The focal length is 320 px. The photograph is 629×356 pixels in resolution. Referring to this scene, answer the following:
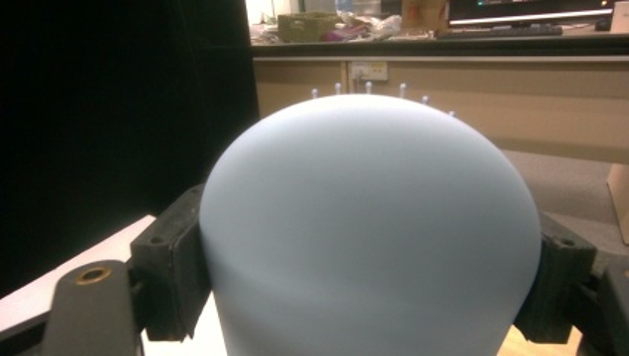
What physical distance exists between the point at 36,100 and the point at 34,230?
402mm

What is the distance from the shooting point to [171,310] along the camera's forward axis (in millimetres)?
71

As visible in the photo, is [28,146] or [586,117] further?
[586,117]

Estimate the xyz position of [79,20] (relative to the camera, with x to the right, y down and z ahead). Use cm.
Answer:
(-73.0, -49.1, 99.5)

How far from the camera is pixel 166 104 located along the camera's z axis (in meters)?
1.248

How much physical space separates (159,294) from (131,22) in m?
1.314

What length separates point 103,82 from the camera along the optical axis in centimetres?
107.8

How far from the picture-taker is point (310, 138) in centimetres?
6.9

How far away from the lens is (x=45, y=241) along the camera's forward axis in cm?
102.9

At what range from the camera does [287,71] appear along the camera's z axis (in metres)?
1.714

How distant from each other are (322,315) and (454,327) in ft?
0.093

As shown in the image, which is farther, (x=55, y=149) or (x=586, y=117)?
(x=586, y=117)

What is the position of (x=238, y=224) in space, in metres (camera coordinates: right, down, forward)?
(-0.017, 0.010, 0.072)

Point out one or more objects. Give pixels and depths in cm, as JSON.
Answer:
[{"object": "brush", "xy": [371, 223], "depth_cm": 6.5}]

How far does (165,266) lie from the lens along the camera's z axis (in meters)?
0.069

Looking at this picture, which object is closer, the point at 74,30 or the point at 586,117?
the point at 74,30

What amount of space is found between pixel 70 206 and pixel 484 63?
1.601 metres

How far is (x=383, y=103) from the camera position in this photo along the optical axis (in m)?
0.072
